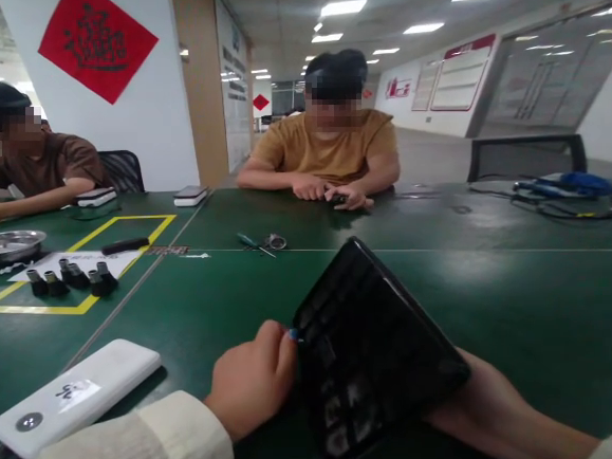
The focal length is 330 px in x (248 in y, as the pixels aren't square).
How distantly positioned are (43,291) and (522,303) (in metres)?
0.74

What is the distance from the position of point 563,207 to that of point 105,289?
3.713 feet

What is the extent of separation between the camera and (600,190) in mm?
1153

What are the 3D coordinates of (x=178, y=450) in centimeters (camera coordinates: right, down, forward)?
(-8.4, 19.9, 18.4)

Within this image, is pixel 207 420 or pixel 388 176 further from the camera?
pixel 388 176

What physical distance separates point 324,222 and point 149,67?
266.6 centimetres

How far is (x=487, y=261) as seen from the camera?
2.238ft

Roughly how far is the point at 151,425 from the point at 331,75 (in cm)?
129.3

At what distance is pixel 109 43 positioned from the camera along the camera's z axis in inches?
96.65

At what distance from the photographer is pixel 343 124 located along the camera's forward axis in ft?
4.21

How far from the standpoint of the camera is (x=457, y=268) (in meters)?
0.64

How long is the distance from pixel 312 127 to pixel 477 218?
0.77 metres

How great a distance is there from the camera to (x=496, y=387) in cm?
26.1

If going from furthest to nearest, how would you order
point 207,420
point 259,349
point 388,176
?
point 388,176
point 259,349
point 207,420

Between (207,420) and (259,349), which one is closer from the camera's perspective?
(207,420)

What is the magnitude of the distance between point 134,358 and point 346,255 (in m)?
0.27

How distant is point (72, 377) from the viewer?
0.826 ft

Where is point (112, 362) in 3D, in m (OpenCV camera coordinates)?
(-0.196, 0.179, 0.280)

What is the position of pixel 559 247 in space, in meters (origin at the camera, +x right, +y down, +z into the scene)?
(0.475, 0.057, 0.775)

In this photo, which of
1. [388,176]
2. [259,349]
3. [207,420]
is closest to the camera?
[207,420]

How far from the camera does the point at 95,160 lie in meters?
1.16

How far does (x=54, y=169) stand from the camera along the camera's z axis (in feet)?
3.87
